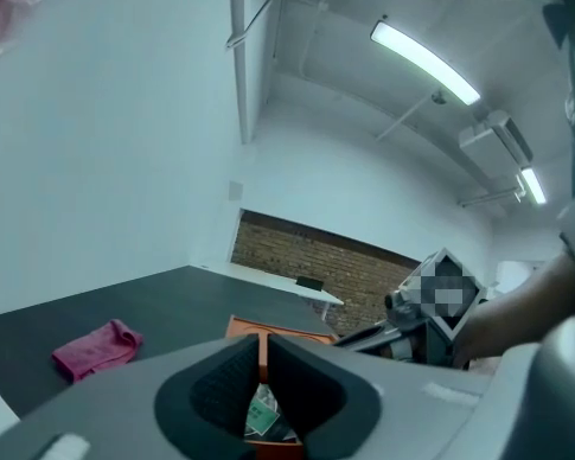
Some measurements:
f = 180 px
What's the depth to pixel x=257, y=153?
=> ~1.94 m
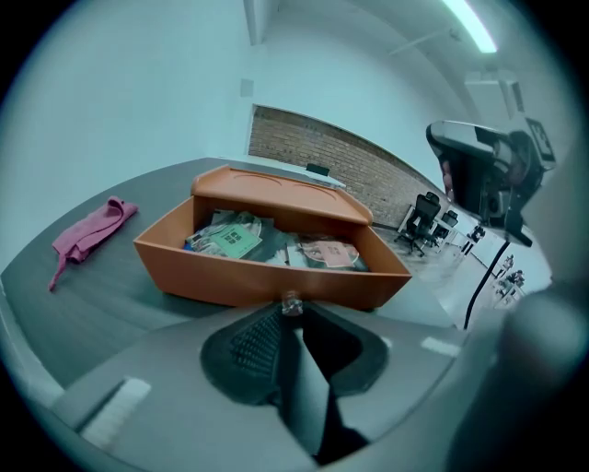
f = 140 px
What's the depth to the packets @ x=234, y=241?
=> ~0.14 m
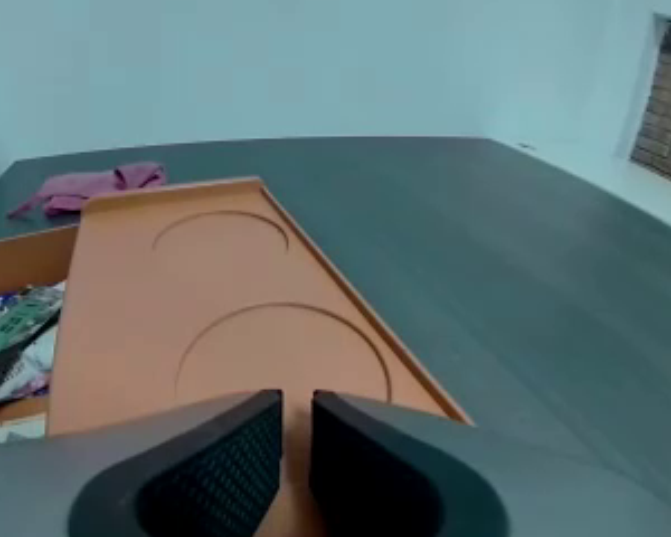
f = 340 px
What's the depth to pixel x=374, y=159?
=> ~0.57 m
